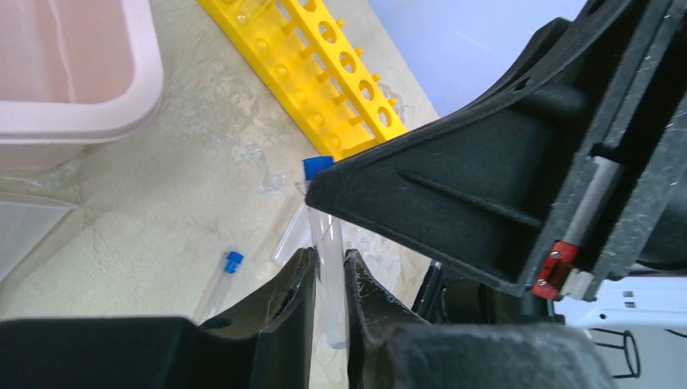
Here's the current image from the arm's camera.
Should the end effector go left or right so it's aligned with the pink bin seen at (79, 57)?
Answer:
Left for the pink bin seen at (79, 57).
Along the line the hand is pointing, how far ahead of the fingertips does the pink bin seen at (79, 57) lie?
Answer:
10.9 cm or so.
